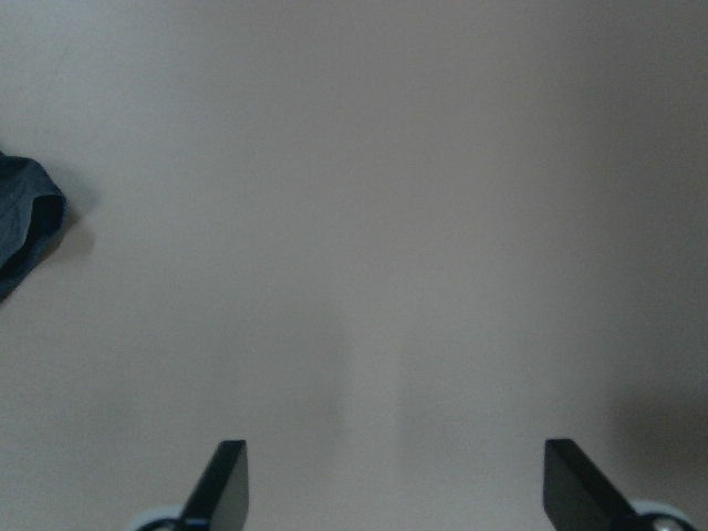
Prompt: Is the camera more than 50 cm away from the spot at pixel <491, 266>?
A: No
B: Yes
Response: A

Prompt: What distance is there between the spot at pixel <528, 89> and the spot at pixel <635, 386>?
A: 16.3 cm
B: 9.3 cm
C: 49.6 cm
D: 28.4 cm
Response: A

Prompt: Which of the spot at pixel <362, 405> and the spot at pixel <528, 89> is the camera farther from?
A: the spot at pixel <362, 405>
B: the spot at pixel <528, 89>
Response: B

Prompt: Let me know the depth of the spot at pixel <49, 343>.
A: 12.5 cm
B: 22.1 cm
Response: B

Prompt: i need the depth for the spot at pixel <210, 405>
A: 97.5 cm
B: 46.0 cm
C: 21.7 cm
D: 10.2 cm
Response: C

